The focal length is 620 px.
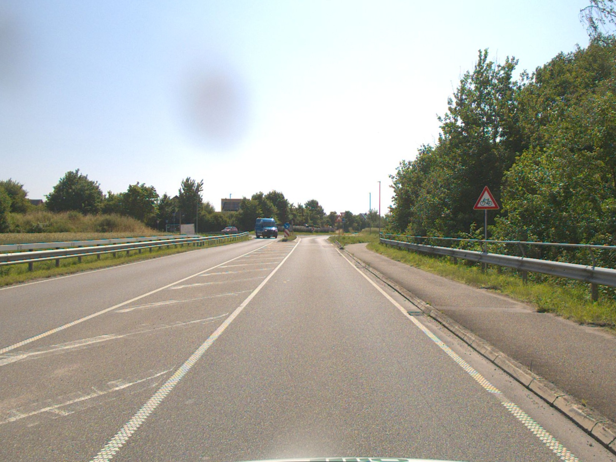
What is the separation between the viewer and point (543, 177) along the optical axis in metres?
21.4

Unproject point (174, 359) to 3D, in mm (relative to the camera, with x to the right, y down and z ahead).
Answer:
(-1582, 1447, 7430)

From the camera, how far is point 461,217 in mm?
27486

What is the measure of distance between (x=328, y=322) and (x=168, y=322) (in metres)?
2.63

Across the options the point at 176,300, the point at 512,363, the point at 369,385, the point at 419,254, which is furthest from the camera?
the point at 419,254

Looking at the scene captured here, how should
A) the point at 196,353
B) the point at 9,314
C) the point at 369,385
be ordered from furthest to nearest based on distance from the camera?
the point at 9,314, the point at 196,353, the point at 369,385

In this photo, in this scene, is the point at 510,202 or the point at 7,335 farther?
the point at 510,202

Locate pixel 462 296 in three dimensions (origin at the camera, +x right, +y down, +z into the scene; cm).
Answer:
(344, 139, 1372)

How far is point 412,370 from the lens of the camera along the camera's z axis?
6837 millimetres

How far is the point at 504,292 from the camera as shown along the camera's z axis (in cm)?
1429

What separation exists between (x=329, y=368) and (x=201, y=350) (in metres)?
1.83

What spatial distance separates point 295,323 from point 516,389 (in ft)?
15.5

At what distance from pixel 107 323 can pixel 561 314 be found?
7.64 m

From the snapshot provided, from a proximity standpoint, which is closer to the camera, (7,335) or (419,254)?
(7,335)

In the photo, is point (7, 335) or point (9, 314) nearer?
point (7, 335)

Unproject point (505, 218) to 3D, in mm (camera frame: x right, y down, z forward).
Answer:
(7349, -443, 22946)

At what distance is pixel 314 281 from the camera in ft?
61.0

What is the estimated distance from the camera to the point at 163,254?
3205 centimetres

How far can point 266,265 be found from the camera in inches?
1008

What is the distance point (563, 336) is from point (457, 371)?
2612 mm

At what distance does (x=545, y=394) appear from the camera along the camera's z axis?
5744 mm

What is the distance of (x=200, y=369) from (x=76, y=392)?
136 cm

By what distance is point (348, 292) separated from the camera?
15.3 meters
